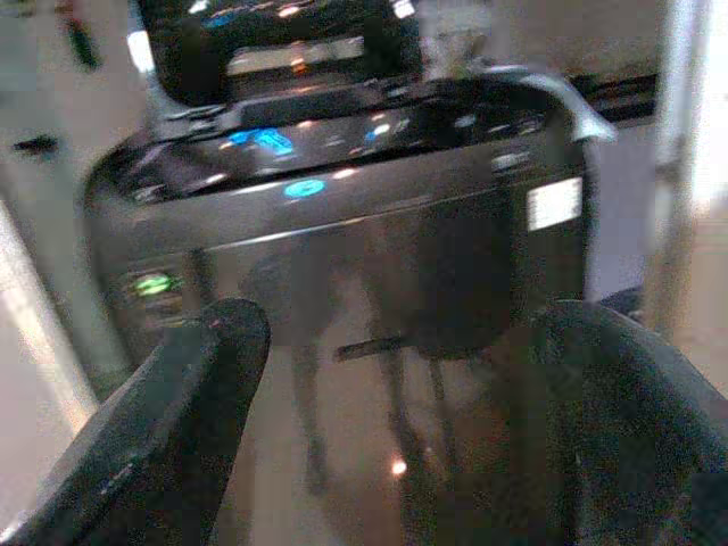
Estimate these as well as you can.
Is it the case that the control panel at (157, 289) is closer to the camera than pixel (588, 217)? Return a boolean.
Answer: True
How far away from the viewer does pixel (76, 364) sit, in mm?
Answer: Looks like 447 millimeters.
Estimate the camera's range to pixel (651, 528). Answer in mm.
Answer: I'd say 63 millimeters.
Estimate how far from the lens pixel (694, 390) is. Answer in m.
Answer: Pixel (694, 390) sits about 0.064 meters away.
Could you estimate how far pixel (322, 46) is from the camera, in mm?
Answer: Roughly 752 millimeters.
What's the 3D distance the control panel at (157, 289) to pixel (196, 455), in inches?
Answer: About 17.9 inches.
